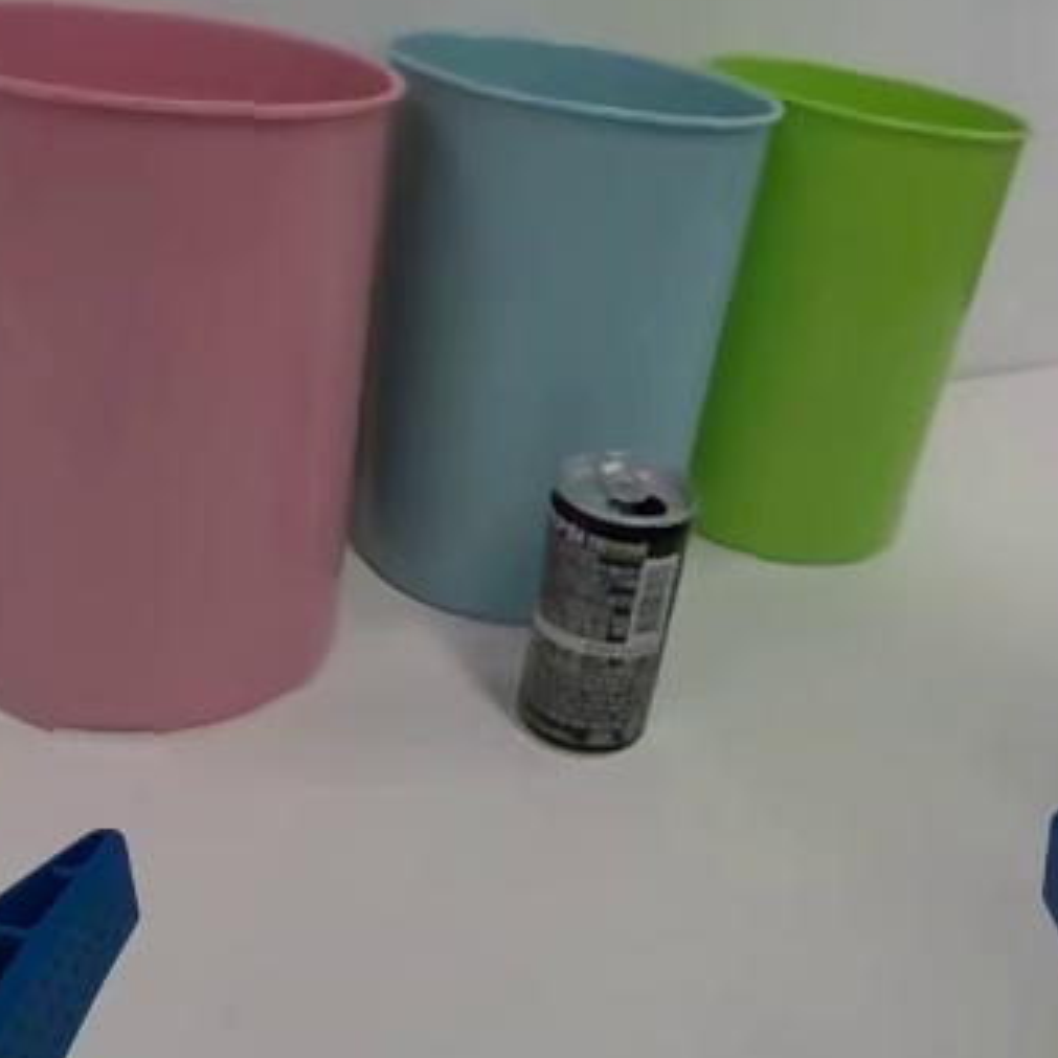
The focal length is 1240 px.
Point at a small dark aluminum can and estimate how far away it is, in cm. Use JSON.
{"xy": [601, 607], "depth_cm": 43.6}
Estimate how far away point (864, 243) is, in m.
0.551
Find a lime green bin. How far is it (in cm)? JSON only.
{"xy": [852, 306], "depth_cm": 56.4}
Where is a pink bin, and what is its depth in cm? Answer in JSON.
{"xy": [124, 356], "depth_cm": 37.0}
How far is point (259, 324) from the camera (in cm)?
38.3
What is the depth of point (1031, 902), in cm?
42.0
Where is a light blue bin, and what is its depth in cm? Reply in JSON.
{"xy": [550, 321], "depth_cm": 47.5}
